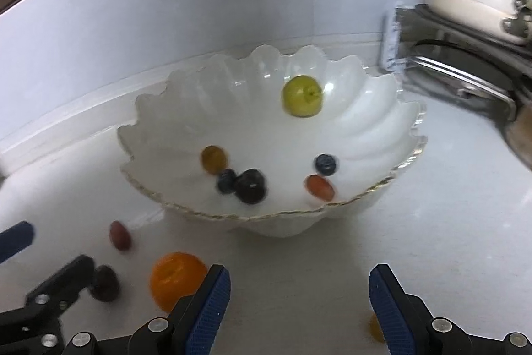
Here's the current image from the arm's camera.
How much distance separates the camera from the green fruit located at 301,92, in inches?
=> approx. 12 in
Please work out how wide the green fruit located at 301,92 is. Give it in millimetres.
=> approx. 46 mm
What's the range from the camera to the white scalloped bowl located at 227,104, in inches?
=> approx. 13 in
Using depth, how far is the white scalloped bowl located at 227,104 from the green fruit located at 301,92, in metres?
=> approx. 0.09 m
